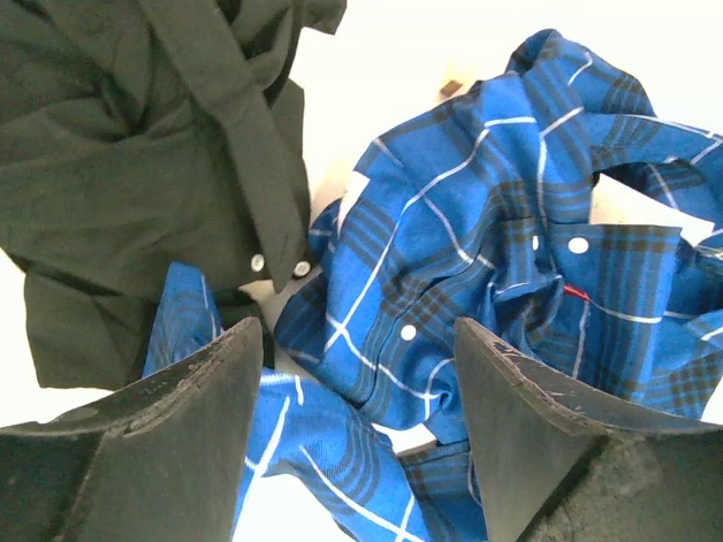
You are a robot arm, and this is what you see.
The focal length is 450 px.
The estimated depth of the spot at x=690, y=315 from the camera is 34.3 centimeters.
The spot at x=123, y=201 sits 23.5 centimeters from the camera.
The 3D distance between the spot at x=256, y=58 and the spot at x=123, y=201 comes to 11.9 centimeters.
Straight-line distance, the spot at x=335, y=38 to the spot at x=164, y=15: 17.9 centimeters.
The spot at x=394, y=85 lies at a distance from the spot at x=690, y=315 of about 30.6 centimeters.
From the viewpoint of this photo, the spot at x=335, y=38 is 37.9 centimeters away.
